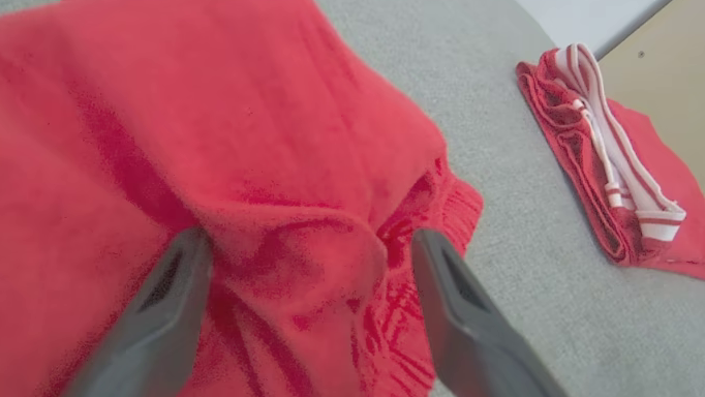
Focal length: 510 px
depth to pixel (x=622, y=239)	0.32 meters.
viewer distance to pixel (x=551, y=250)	0.29 meters.
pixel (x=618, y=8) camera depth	1.12 meters.
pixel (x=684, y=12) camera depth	1.16 meters.
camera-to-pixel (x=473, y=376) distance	0.08 meters.
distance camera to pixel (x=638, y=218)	0.33 meters.
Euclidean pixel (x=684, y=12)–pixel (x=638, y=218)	1.07 meters.
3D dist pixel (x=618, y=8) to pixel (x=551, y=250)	1.04 meters.
